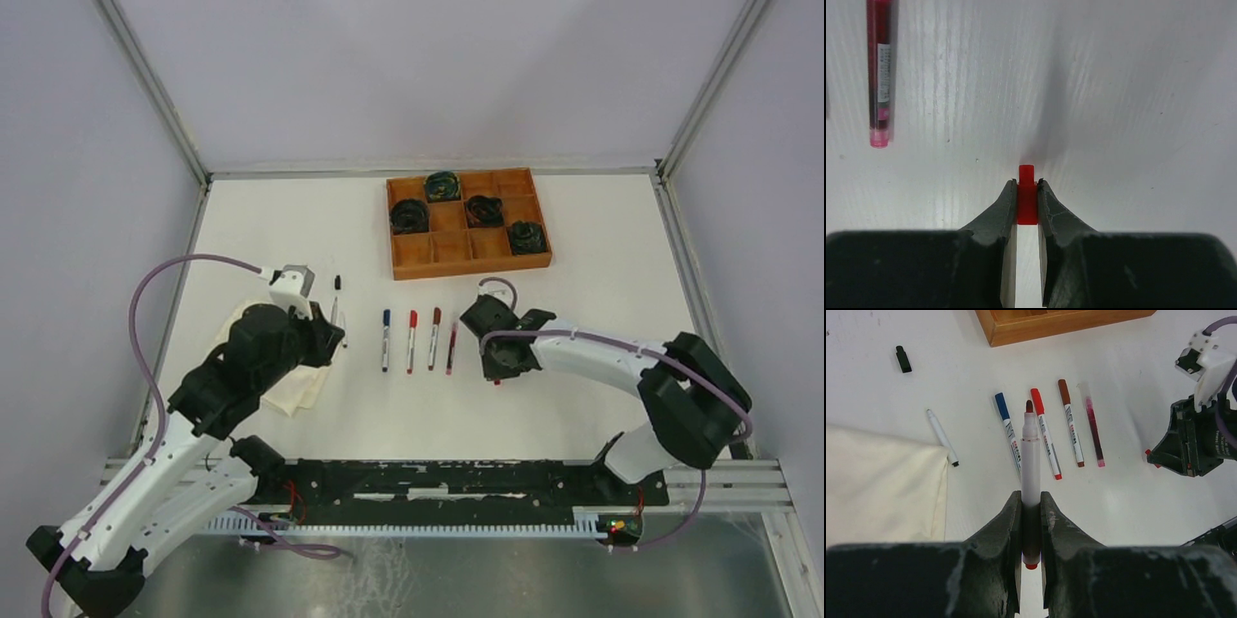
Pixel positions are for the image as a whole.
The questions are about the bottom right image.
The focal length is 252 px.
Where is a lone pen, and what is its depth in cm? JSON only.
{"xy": [941, 437], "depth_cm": 32.4}
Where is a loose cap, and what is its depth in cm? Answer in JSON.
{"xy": [903, 358], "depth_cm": 32.4}
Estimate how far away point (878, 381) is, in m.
0.32
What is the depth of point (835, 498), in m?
0.27
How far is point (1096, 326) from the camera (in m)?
0.44
